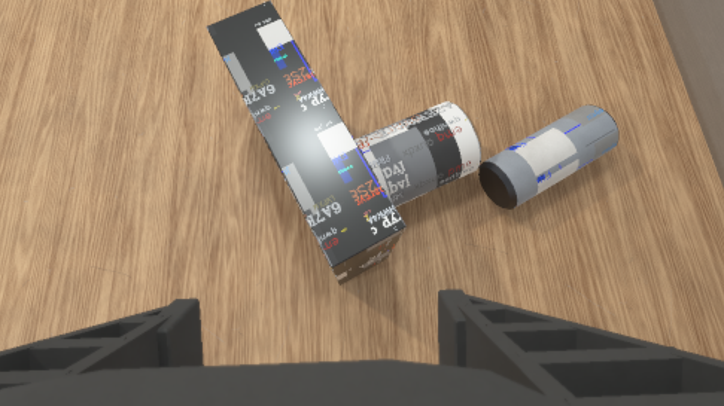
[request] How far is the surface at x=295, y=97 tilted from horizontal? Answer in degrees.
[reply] Approx. 0 deg
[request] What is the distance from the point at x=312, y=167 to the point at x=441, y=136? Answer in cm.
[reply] Approx. 14 centimeters
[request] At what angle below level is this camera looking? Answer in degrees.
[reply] Approx. 75 deg
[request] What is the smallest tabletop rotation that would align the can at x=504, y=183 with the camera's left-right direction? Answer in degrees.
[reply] Approx. 30 deg
